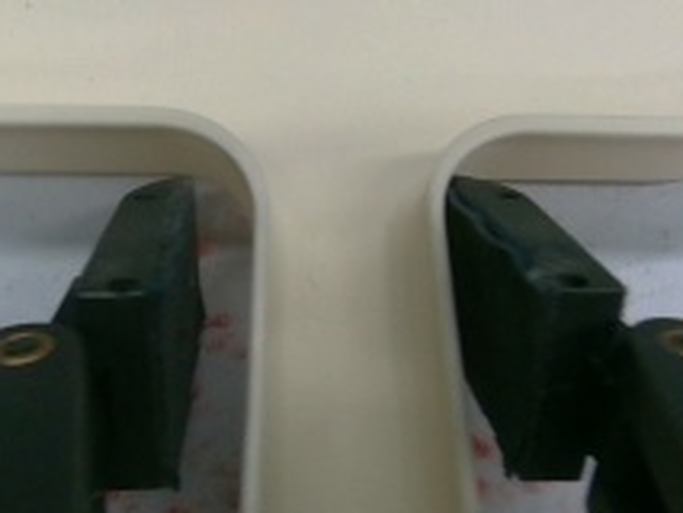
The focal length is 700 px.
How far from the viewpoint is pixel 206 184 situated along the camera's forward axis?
0.11m

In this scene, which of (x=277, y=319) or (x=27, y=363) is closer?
(x=27, y=363)

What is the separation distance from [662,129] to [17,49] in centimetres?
10.5

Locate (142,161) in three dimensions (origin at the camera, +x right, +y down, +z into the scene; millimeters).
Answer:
(-30, -14, 102)

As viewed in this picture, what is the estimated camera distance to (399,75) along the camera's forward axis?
12.7cm

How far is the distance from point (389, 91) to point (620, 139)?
0.04m

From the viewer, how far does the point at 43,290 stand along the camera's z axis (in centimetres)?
10.4

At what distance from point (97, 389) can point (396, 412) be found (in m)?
0.04

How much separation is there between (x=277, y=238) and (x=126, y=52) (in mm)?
46

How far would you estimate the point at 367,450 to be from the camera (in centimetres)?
9.3

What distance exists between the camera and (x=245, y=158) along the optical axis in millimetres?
97

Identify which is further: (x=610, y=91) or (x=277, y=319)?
(x=610, y=91)

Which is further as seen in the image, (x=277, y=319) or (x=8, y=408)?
(x=277, y=319)

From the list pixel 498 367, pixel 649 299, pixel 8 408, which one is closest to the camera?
pixel 8 408

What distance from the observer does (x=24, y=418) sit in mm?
61

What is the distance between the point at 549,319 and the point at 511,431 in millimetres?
16

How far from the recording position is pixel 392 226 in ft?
0.35

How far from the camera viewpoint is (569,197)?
0.12 meters

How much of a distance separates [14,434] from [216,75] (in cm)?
8.0

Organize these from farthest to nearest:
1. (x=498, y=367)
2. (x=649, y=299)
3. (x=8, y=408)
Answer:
1. (x=649, y=299)
2. (x=498, y=367)
3. (x=8, y=408)

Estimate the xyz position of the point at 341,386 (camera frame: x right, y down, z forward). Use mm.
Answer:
(0, 18, 96)

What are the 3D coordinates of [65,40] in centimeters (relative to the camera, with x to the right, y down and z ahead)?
(-5.0, -3.9, 12.2)

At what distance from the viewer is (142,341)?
0.07 meters
